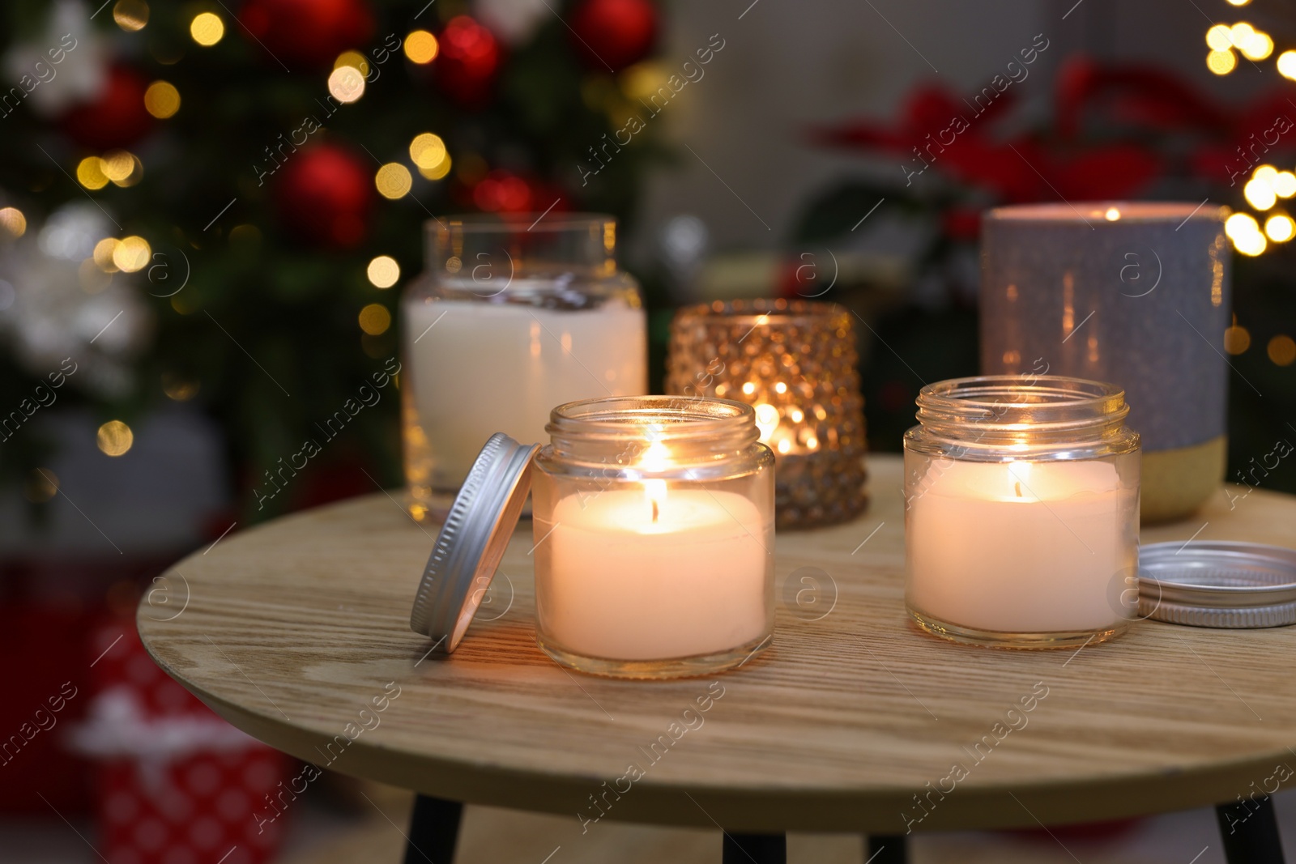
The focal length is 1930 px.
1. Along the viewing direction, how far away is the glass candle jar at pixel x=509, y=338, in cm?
69
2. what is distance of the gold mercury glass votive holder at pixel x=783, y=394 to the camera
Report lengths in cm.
68
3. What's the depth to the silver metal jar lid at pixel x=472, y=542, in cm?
55
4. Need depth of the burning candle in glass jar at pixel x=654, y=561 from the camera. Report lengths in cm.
54
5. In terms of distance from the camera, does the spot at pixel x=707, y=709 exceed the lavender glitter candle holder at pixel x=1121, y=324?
nope
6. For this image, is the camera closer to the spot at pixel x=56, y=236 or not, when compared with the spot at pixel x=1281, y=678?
nope
